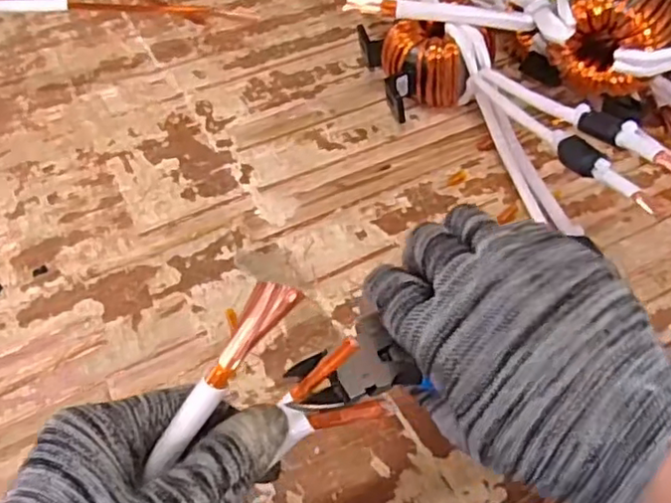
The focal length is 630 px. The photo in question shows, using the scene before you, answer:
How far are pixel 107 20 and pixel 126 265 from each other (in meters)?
0.318

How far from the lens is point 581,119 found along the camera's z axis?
0.385 m

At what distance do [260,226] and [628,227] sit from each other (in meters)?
0.251

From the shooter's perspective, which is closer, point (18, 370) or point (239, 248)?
point (18, 370)

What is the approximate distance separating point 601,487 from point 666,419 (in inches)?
1.19

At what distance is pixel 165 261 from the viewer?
407 mm

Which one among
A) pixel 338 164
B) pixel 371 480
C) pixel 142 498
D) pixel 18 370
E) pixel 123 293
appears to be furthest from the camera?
pixel 338 164

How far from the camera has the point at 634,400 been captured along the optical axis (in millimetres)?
213

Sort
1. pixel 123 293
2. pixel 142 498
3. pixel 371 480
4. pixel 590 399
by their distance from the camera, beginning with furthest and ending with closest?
pixel 123 293
pixel 371 480
pixel 590 399
pixel 142 498

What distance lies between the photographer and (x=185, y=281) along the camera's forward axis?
39.9cm

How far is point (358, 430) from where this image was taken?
1.107ft

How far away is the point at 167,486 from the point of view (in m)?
0.185

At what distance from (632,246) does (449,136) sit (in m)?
0.156

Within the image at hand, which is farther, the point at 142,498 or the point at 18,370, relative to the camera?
the point at 18,370

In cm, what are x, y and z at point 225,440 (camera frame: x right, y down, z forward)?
(-3.5, 5.9, 19.8)

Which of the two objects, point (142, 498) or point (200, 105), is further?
point (200, 105)

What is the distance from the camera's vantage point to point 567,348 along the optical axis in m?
0.216

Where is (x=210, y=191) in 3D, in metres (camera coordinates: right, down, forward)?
(-0.091, -0.044, 0.454)

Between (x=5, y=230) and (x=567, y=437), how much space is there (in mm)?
376

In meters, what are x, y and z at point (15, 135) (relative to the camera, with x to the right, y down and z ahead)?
(-0.254, -0.092, 0.489)

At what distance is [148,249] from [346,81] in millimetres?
239

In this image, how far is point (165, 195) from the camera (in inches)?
17.77

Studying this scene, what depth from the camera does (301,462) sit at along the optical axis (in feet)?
1.067
